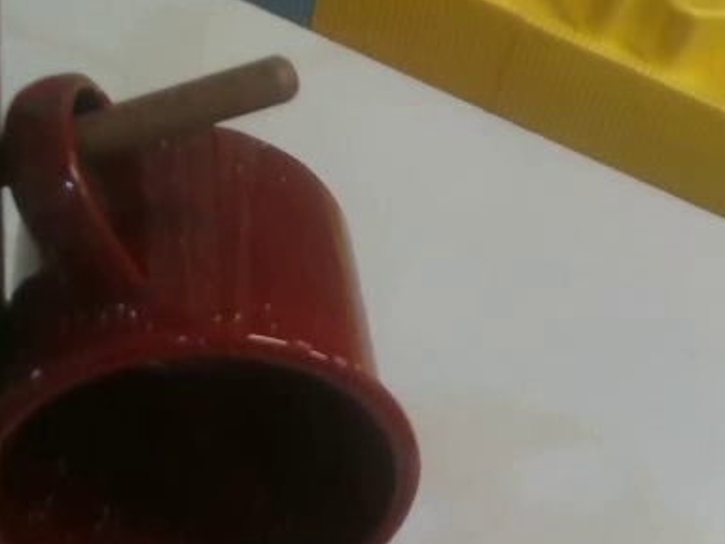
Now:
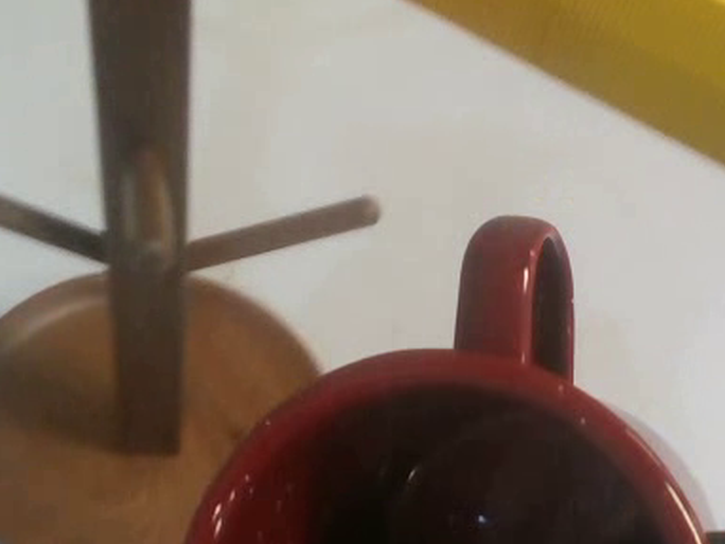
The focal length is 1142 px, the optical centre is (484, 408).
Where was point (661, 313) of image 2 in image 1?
[653, 365]
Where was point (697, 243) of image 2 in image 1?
[686, 289]
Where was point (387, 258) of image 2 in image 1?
hidden
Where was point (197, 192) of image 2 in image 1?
hidden
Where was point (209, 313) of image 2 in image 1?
hidden
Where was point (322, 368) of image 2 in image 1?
hidden
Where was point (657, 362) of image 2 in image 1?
[655, 421]
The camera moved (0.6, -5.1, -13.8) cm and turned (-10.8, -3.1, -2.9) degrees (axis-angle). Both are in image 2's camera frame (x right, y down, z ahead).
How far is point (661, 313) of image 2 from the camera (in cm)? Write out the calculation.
In image 1: (653, 365)
Lens distortion: small
With the camera's turn undone = (653, 365) rotated by (10.8, 3.1, 2.9) degrees = (730, 154)
Disparity in y = 154 - 313 = -159 px
Pixels from centre = 154 - 408 = -254 px
Depth = (focal length × move down - pixels from centre × move ahead) / disparity = (1142 × (-5.1) - (-254) × (-13.8)) / (-159) = (-5824.2 - 3505.2) / (-159) = -9329.4 / (-159) = 58.7 cm
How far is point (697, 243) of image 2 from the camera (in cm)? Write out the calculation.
In image 1: (686, 289)
Lens distortion: small
With the camera's turn undone = (686, 289) rotated by (10.8, 3.1, 2.9) degrees = (771, 74)
Disparity in y = 74 - 243 = -169 px
Pixels from centre = 74 - 408 = -334 px
Depth = (focal length × move down - pixels from centre × move ahead) / disparity = (1142 × (-5.1) - (-334) × (-13.8)) / (-169) = (-5824.2 - 4609.2) / (-169) = -10433.4 / (-169) = 61.7 cm
